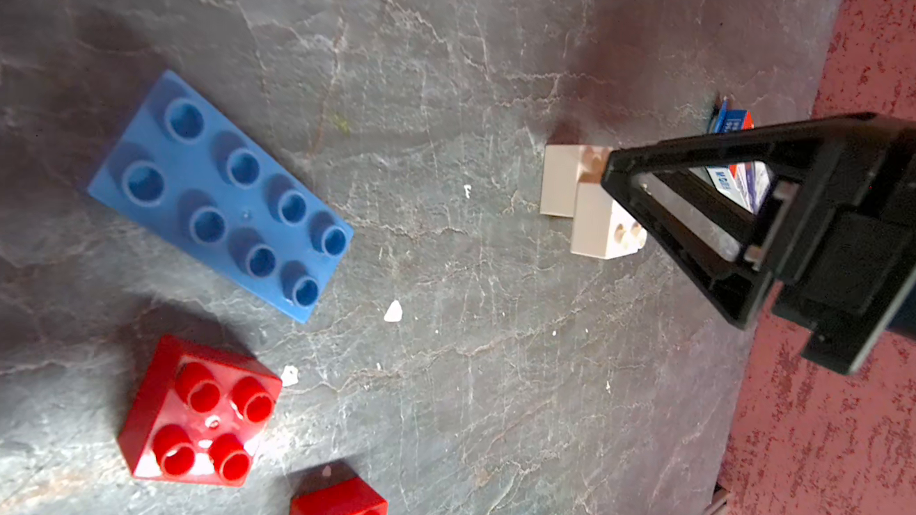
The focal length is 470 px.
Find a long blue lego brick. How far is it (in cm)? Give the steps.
Position in the image: (185, 175)
Edge pixels: (195, 257), (262, 150)
Size in pixels = sqrt((262 - 195)^2 + (257 - 150)^2) = 126 px
Physical size ≈ 3.0 cm
Depth = focal length * physical size / size in pixels = 470 * 3.0 / 126 = 11.2 cm
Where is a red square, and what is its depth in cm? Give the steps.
Position in the image: (204, 404)
Edge pixels: (137, 395), (250, 441)
Size in pixels = sqrt((250 - 137)^2 + (441 - 395)^2) = 122 px
Physical size ≈ 3.2 cm
Depth = focal length * physical size / size in pixels = 470 * 3.2 / 122 = 12.3 cm
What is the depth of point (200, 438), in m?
0.127
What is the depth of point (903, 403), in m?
0.546
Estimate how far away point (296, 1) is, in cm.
13.9
